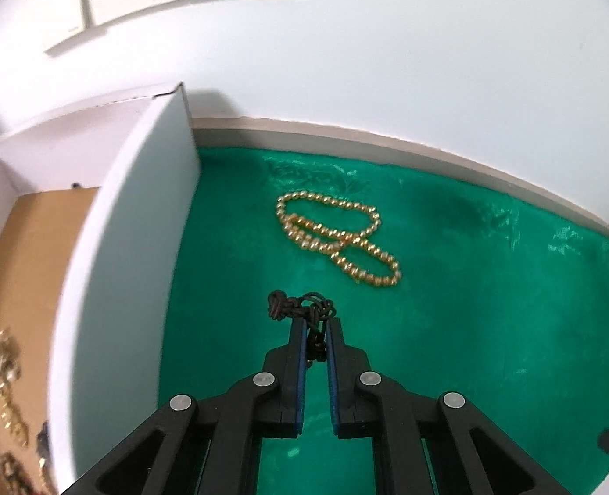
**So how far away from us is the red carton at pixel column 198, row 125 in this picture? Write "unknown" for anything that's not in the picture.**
unknown

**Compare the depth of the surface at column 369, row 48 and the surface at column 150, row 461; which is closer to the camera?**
the surface at column 150, row 461

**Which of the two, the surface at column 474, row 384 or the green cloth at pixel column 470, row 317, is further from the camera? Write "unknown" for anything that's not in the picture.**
the green cloth at pixel column 470, row 317

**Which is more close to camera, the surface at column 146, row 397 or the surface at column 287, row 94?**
the surface at column 146, row 397

